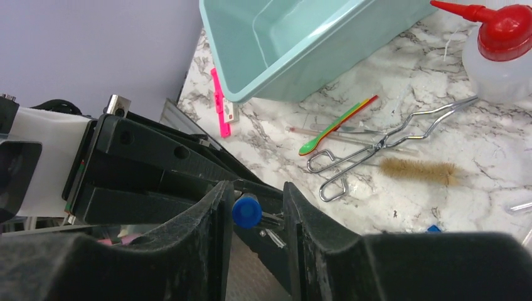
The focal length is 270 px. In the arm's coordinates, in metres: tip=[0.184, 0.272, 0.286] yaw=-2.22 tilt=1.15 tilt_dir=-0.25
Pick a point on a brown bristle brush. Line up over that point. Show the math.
Brown bristle brush: at (399, 168)
Where the gripper would land: (402, 185)
Offset right in the picture ~ -0.001 m
Offset up in the picture ~ 0.021 m
Picture right, in the arm's axes = (cos(yaw), sin(yaw)) = (cos(-2.22), sin(-2.22)) = (-0.605, -0.797)
Picture up, in the arm's axes = (-sin(yaw), cos(yaw)) = (0.797, -0.605)
Move = offset right * picture right + offset up * picture up = -0.001 * (-0.605, -0.797) + 0.021 * (0.797, -0.605) = (0.017, -0.012) m
Target = tip + move = (0.184, 0.272) + (0.017, -0.012) = (0.201, 0.260) m
Length of the move = sqrt(0.017**2 + (-0.012)**2) = 0.021 m
Lined up before moving (within 0.02 m)? 0.021 >= 0.02, so no
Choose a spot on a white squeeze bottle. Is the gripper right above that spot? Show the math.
White squeeze bottle: at (497, 52)
Where the gripper would land: (402, 185)
Offset right in the picture ~ 0.107 m
Offset up in the picture ~ 0.094 m
Picture right, in the arm's axes = (cos(yaw), sin(yaw)) = (cos(-2.22), sin(-2.22)) = (-0.605, -0.797)
Picture up, in the arm's axes = (-sin(yaw), cos(yaw)) = (0.797, -0.605)
Move = offset right * picture right + offset up * picture up = 0.107 * (-0.605, -0.797) + 0.094 * (0.797, -0.605) = (0.010, -0.142) m
Target = tip + move = (0.184, 0.272) + (0.010, -0.142) = (0.194, 0.130) m
Length of the move = sqrt(0.010**2 + (-0.142)**2) = 0.142 m
Lined up (within 0.02 m)? 0.142 >= 0.02, so no
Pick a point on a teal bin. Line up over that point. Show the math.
Teal bin: at (257, 26)
Where the gripper would land: (402, 185)
Offset right in the picture ~ -0.209 m
Offset up in the picture ~ 0.285 m
Picture right, in the arm's axes = (cos(yaw), sin(yaw)) = (cos(-2.22), sin(-2.22)) = (-0.605, -0.797)
Picture up, in the arm's axes = (-sin(yaw), cos(yaw)) = (0.797, -0.605)
Move = offset right * picture right + offset up * picture up = -0.209 * (-0.605, -0.797) + 0.285 * (0.797, -0.605) = (0.354, -0.006) m
Target = tip + move = (0.184, 0.272) + (0.354, -0.006) = (0.538, 0.266) m
Length of the move = sqrt(0.354**2 + (-0.006)**2) = 0.354 m
Lined up before moving (within 0.02 m)? 0.354 >= 0.02, so no
